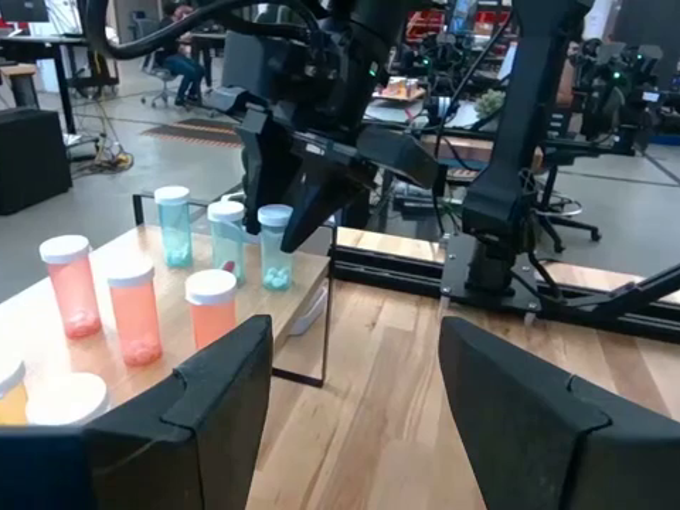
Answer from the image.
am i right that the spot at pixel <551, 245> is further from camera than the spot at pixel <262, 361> Yes
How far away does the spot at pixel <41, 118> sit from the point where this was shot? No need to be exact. 284 cm
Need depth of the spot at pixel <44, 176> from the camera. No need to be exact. 292 cm
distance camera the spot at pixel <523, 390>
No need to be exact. 7 cm
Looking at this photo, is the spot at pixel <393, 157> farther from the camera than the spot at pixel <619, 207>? No
